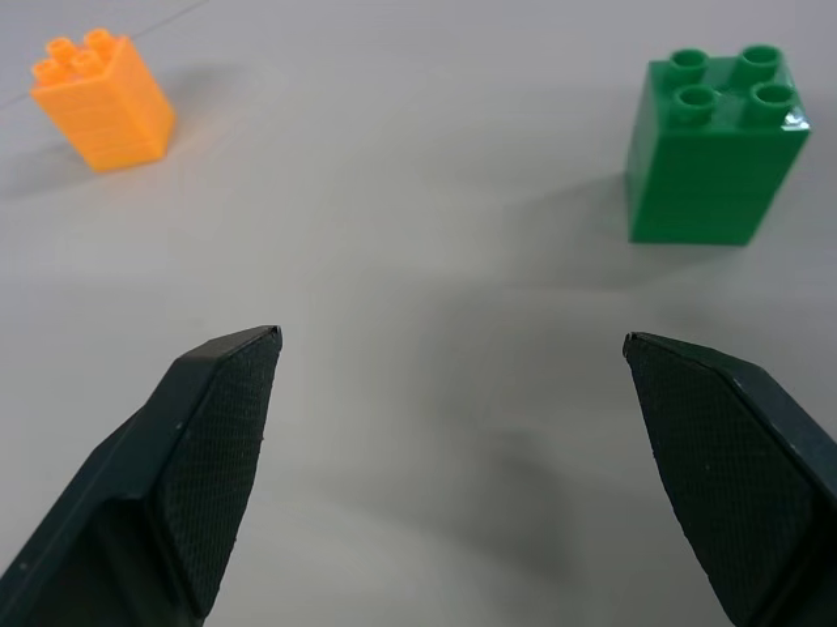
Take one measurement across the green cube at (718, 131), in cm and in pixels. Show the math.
Actual size: about 4.8 cm
Edges: (714, 245), (721, 56)
Apparent size = sqrt((721 - 714)^2 + (245 - 56)^2) = 189 px
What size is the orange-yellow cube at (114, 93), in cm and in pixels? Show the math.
Actual size: about 4.2 cm
Edges: (59, 129), (149, 72)
Apparent size = sqrt((149 - 59)^2 + (129 - 72)^2) = 107 px
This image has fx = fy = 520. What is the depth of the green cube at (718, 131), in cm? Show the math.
Depth = focal length * actual size / apparent size = 520 * 4.8 / 189 = 13.2 cm
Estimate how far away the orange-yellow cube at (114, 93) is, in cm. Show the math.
Depth = focal length * actual size / apparent size = 520 * 4.2 / 107 = 20.4 cm
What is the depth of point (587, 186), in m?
0.159
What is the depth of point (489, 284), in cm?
14.4
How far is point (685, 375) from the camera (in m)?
0.078
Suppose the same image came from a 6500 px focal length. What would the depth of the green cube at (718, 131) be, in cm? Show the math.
Depth = focal length * actual size / apparent size = 6500 * 4.8 / 189 = 165.1 cm
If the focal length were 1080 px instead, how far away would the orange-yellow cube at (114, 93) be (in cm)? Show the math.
Depth = focal length * actual size / apparent size = 1080 * 4.2 / 107 = 42.4 cm
